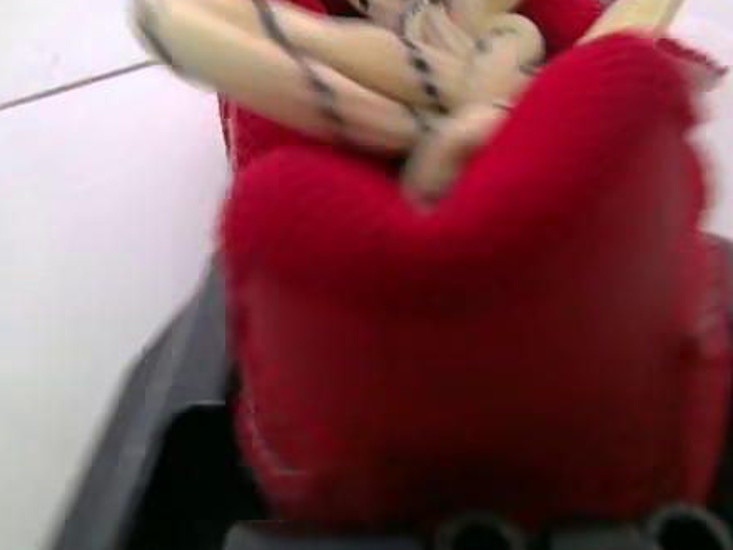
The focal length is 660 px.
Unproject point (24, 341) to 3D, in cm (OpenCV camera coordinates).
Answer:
(-6.1, 1.2, 11.8)

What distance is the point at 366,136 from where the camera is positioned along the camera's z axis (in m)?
0.059

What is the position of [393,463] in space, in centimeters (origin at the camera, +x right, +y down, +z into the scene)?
(0.2, 1.7, 6.0)

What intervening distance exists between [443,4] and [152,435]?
0.054 meters

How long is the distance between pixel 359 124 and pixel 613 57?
24mm

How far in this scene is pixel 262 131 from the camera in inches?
2.37

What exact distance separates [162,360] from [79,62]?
0.519ft

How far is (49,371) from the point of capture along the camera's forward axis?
0.112 metres

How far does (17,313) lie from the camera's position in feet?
0.403

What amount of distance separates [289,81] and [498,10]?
0.027 m

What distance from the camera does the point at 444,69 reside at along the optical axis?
6.3 cm

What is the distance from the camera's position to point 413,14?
0.070 metres

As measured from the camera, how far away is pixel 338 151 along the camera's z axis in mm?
60

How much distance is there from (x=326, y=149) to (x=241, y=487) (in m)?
0.034

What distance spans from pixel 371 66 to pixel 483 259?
0.022 m

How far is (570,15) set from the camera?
0.234 feet

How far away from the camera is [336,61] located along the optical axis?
0.197 ft

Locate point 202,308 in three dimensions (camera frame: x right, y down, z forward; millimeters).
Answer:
(-19, 4, 77)
